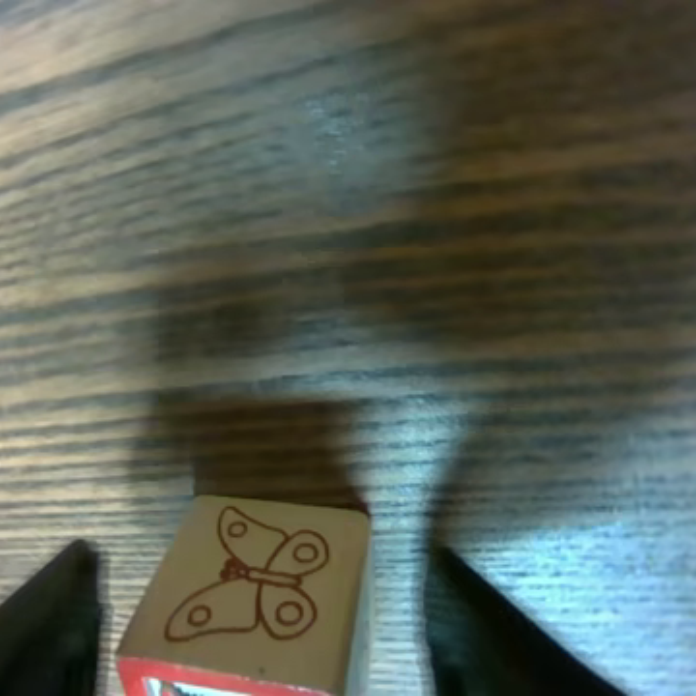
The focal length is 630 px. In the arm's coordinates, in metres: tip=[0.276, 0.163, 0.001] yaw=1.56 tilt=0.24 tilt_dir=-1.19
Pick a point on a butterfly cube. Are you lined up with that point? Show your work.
Butterfly cube: pixel (254, 611)
Going straight down, the gripper lands at: (275, 575)
Offset right in the picture ≈ -0.001 m
Offset up in the picture ≈ 0.005 m, after correcting for the viewing angle (in raw pixels, the point is below the landing spot)
Picture right, in the arm's axes = (cos(yaw), sin(yaw)) = (cos(1.56), sin(1.56)) = (0.011, 1.000)
Picture up, in the arm's axes = (-sin(yaw), cos(yaw)) = (-1.000, 0.011)
Move = offset right × picture right + offset up × picture up = -0.001 × (0.011, 1.000) + 0.005 × (-1.000, 0.011) = (-0.005, -0.001) m
Goal = tip + move = (0.276, 0.163) + (-0.005, -0.001) = (0.271, 0.162) m
Distance to move = √((-0.005)² + (-0.001)²) = 0.005 m
Lined up (within 0.02 m)? 0.005 < 0.02, so yes
